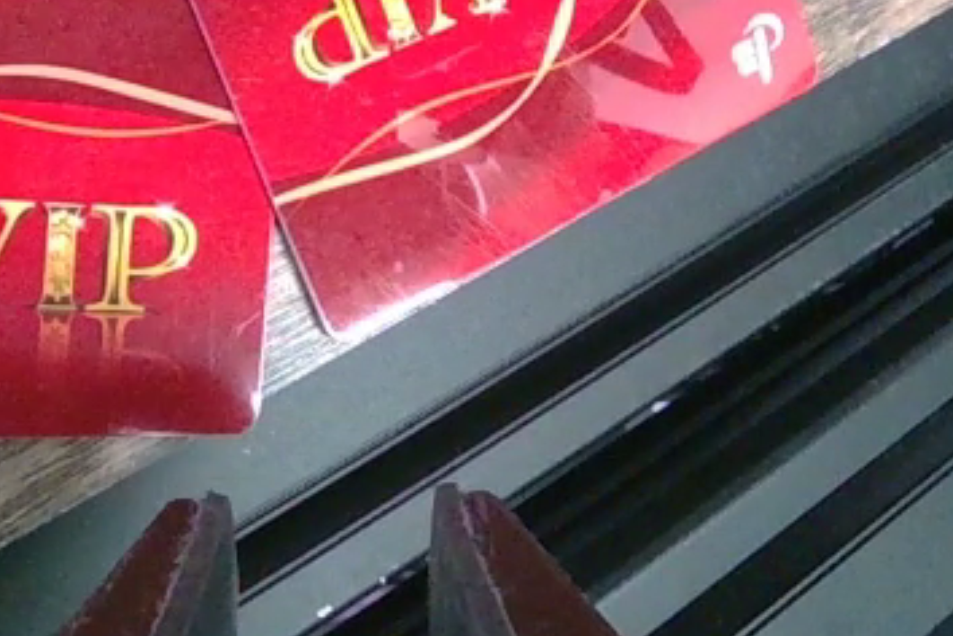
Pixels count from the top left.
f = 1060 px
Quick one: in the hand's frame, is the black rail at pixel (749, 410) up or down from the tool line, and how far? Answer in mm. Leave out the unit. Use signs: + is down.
23
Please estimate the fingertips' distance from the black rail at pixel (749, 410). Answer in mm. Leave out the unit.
82
